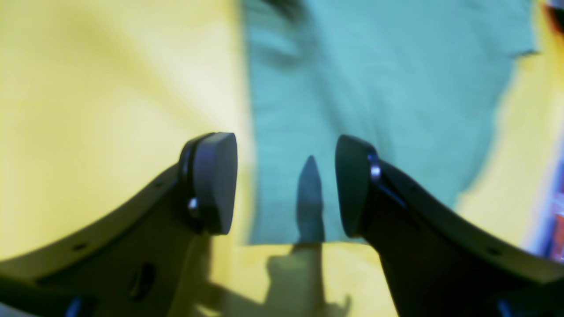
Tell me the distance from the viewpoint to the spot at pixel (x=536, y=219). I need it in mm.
about 240 mm
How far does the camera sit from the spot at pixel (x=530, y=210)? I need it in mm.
about 234 mm
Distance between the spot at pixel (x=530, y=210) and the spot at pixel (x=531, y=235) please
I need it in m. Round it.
about 0.03 m
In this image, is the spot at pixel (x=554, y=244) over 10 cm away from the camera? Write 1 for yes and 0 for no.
1
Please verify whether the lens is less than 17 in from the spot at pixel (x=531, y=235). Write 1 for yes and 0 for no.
1
